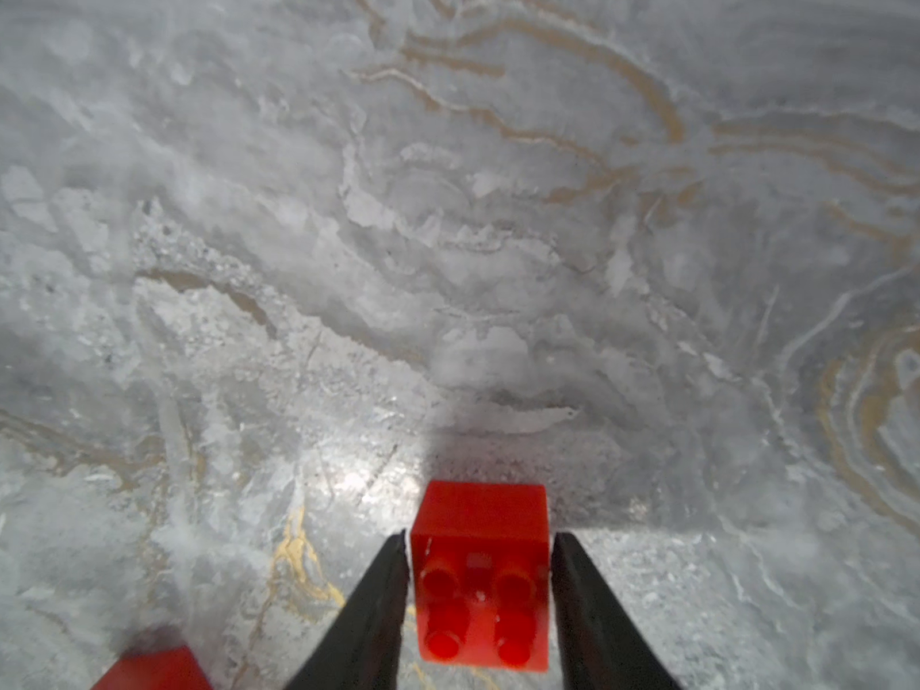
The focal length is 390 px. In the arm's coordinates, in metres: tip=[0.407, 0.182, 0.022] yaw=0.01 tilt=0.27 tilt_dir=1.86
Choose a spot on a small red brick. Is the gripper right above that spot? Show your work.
Small red brick: pixel (480, 574)
Going straight down, the gripper lands at: (486, 558)
Offset right in the picture ≈ -0.001 m
Offset up in the picture ≈ 0.004 m
Picture right, in the arm's axes = (cos(yaw), sin(yaw)) = (cos(0.01), sin(0.01)) = (1.000, 0.010)
Picture up, in the arm's axes = (-sin(yaw), cos(yaw)) = (-0.010, 1.000)
Move = offset right × picture right + offset up × picture up = -0.001 × (1.000, 0.010) + 0.004 × (-0.010, 1.000) = (-0.001, 0.004) m
Goal = tip + move = (0.407, 0.182) + (-0.001, 0.004) = (0.406, 0.186) m
Length of the move = √((-0.001)² + 0.004²) = 0.004 m
Lined up (within 0.02 m)? 0.004 < 0.02, so yes
